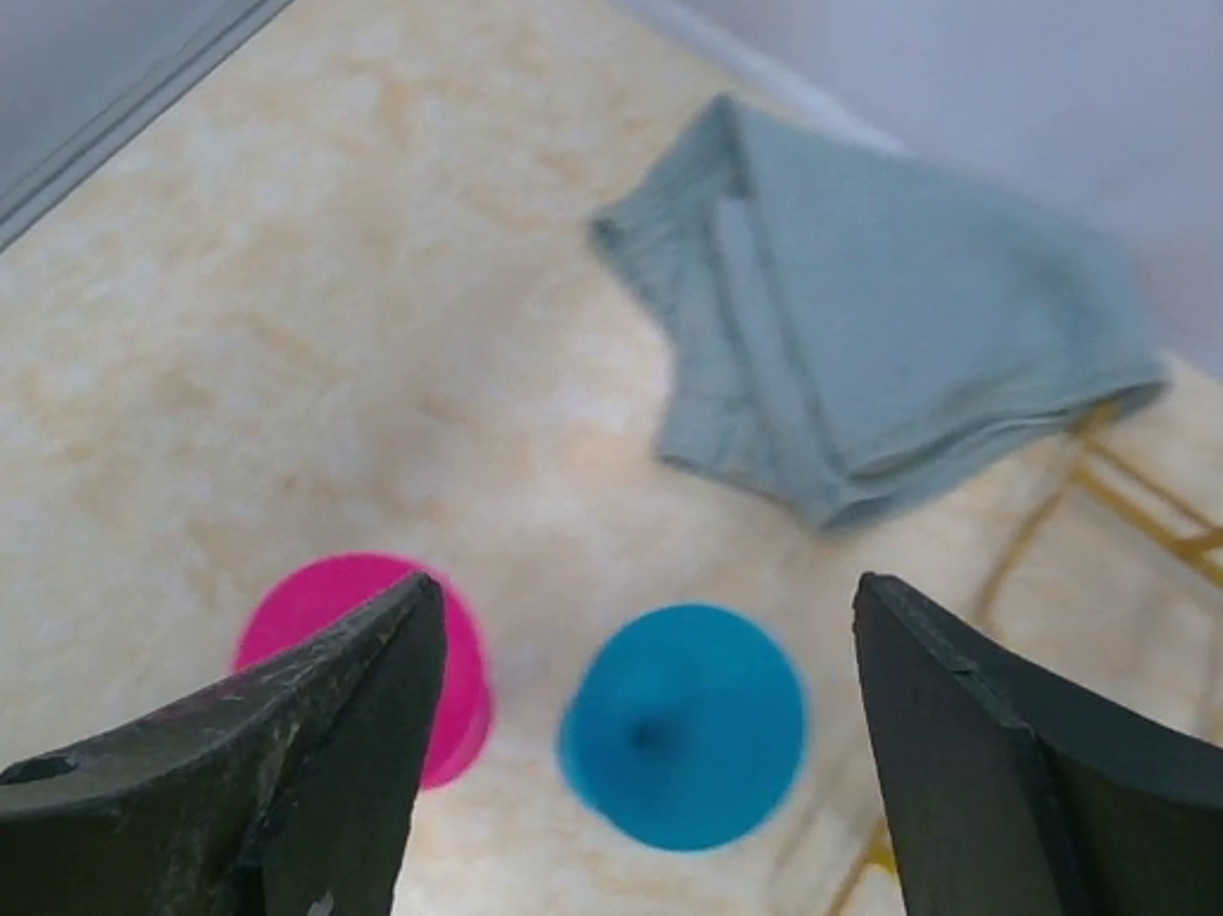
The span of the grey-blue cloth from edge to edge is 0.30 m.
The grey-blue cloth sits 0.54 m from the camera.
